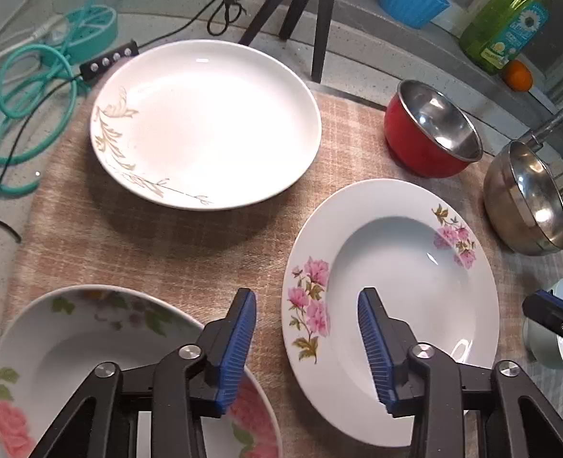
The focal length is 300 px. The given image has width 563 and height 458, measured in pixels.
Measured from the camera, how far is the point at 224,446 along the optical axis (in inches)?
5.25

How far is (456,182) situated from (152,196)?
1.002ft

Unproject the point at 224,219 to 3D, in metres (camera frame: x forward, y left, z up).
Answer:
(0.200, 0.039, 0.007)

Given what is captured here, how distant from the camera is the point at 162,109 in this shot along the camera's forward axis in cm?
21.7

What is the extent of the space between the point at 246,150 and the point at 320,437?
218mm

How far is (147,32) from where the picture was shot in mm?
299

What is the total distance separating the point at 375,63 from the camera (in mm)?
384

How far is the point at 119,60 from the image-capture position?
0.23 m

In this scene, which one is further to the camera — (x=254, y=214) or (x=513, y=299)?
(x=513, y=299)

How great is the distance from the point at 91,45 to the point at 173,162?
0.23m

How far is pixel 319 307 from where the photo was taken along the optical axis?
171 mm

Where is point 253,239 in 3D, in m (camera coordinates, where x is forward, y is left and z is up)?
(0.200, 0.019, -0.007)

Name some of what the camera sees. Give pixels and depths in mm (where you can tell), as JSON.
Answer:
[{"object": "rose plate", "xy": [75, 352], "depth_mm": 129}, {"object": "pink-flower plate", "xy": [391, 304]}, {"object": "checked cloth", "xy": [180, 236], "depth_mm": 187}]

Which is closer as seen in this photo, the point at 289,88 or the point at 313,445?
the point at 313,445

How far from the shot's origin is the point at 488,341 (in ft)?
0.63

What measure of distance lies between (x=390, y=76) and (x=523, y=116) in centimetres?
32.4

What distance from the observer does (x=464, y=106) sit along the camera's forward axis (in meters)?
0.43

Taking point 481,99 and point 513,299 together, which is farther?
point 481,99
